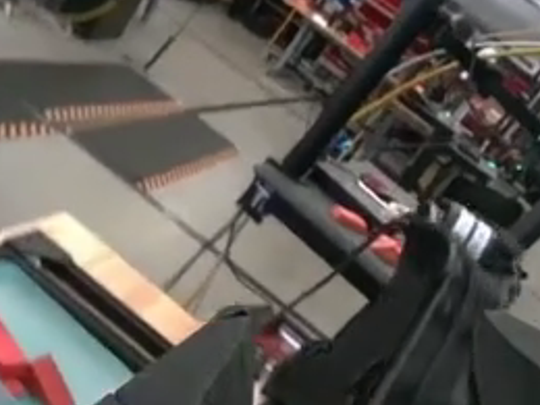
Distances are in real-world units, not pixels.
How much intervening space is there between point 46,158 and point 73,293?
7.053 ft

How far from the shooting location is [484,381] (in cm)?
10.0

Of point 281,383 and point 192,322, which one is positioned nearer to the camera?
point 281,383

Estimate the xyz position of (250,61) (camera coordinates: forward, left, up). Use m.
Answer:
(5.786, 0.158, 1.199)

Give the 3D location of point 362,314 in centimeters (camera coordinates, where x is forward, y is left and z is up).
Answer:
(63.1, -8.8, -10.6)

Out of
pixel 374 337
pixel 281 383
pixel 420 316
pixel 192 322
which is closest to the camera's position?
pixel 420 316

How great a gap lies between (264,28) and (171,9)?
0.808 metres

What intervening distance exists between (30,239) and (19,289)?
3.73 inches

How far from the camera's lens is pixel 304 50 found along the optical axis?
5.829 metres

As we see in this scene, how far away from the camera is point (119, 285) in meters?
0.863

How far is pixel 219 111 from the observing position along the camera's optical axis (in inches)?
182.11

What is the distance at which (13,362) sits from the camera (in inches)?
24.11

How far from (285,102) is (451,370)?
206.35 inches

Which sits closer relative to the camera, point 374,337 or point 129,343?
point 374,337

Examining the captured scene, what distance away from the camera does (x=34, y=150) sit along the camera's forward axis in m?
2.794

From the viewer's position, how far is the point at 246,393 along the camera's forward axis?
0.312 ft

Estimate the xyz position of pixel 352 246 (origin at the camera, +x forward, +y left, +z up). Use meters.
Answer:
(1.100, -0.136, -0.072)

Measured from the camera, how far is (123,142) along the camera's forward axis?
336.9 cm

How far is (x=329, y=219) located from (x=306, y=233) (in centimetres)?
4.7

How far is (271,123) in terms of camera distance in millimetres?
5060

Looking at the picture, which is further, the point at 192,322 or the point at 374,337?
the point at 192,322

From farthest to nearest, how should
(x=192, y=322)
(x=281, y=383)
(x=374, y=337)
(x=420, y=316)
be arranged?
1. (x=192, y=322)
2. (x=281, y=383)
3. (x=374, y=337)
4. (x=420, y=316)
